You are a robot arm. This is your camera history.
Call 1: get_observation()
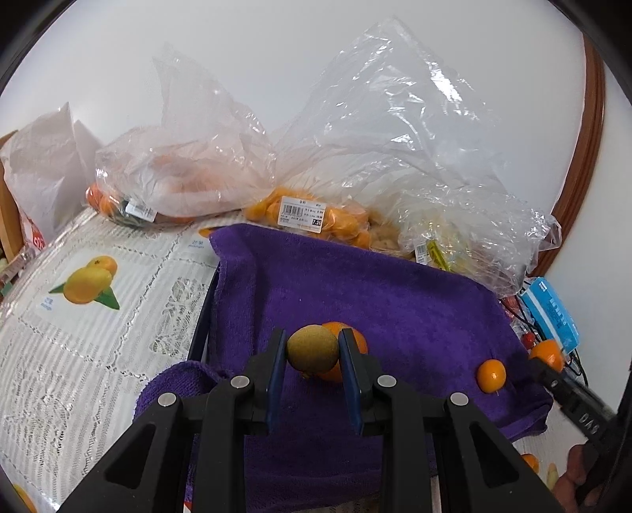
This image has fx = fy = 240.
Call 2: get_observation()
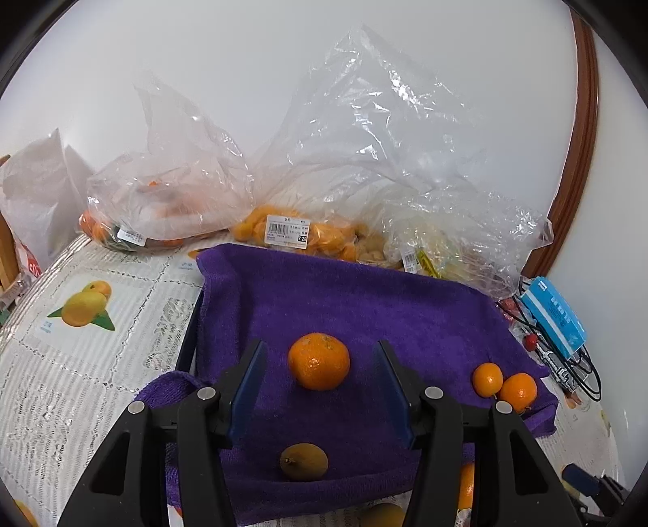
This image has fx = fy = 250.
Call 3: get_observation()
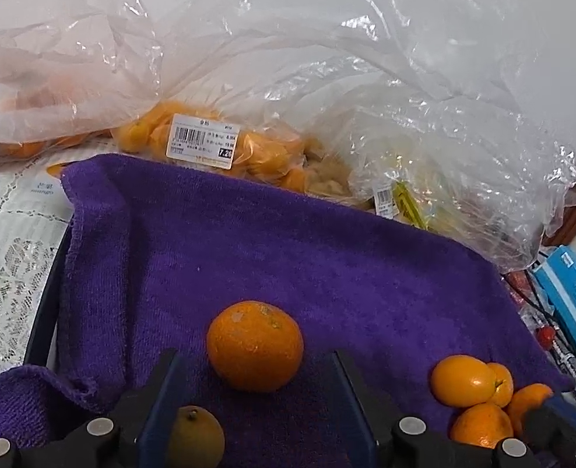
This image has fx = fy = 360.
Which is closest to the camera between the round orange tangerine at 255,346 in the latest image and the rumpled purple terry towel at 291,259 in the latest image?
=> round orange tangerine
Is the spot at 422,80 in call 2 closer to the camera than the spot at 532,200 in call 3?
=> Yes
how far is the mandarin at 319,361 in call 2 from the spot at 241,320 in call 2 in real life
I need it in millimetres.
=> 75
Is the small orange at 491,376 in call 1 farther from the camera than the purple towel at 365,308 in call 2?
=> No
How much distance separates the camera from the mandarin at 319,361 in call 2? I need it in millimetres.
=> 154
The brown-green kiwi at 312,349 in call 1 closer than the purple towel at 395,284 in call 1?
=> Yes
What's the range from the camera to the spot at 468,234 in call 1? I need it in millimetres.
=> 257
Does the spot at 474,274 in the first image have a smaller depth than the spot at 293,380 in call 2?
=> No
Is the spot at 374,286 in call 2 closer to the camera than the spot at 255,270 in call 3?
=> No
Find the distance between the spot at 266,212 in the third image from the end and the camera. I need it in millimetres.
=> 290
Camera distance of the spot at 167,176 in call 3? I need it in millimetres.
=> 207
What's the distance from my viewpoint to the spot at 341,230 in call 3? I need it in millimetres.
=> 260
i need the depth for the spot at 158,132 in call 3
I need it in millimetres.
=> 267
